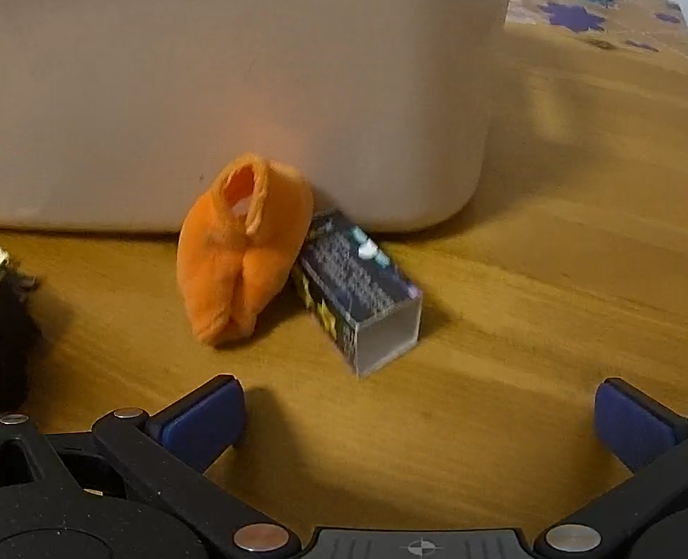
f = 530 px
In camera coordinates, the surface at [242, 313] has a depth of 167 mm.
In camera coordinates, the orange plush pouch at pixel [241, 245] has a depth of 156 mm.
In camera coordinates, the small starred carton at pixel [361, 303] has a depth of 151 mm.
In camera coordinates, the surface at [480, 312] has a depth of 175 mm.
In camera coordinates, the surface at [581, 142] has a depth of 242 mm.
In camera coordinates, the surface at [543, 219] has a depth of 204 mm.
